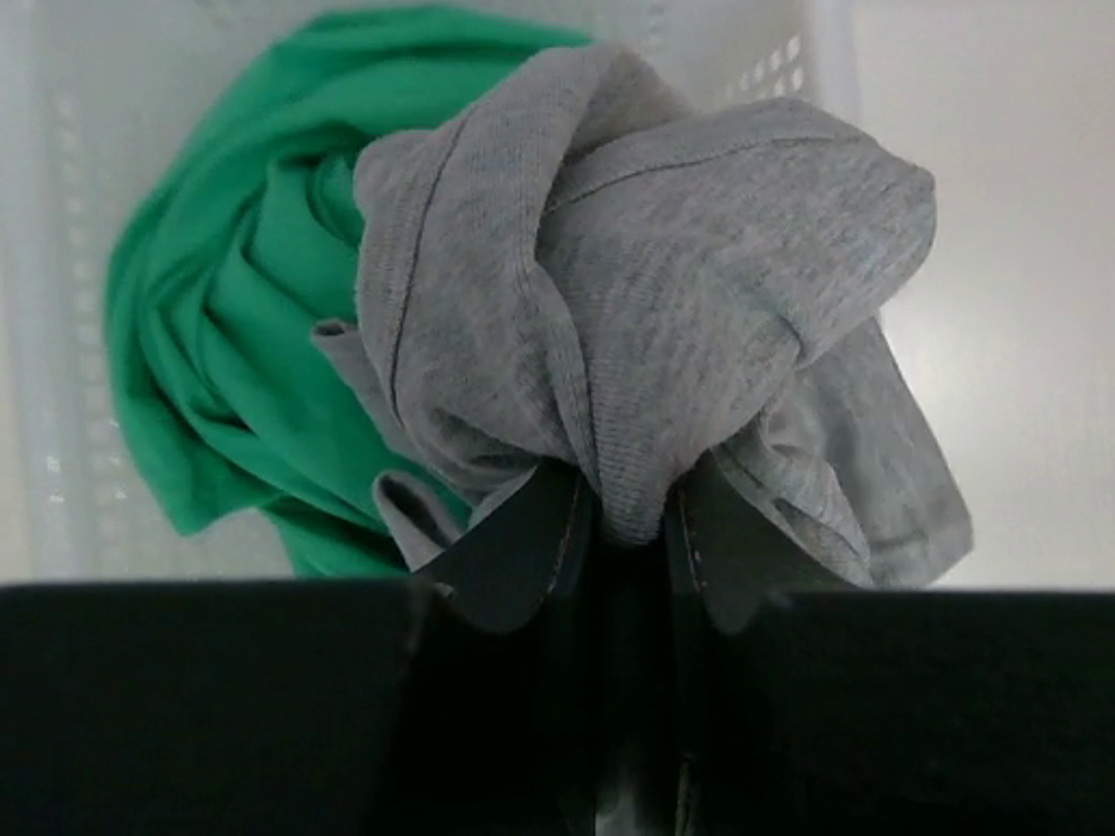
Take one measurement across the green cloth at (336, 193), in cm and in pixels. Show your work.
Actual size ≈ 16.9 cm
Edges: (257, 505), (384, 8)
Size in pixels = √((384 − 257)² + (505 − 8)²) = 513 px
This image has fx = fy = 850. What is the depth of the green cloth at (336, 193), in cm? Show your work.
Distance = focal length × actual size ÷ size in pixels = 850 × 16.9 ÷ 513 = 28.0 cm
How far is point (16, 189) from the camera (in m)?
0.250
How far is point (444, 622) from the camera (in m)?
0.039
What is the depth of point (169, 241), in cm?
25.8
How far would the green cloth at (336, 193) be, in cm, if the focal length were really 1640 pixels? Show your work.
Distance = focal length × actual size ÷ size in pixels = 1640 × 16.9 ÷ 513 = 54.0 cm
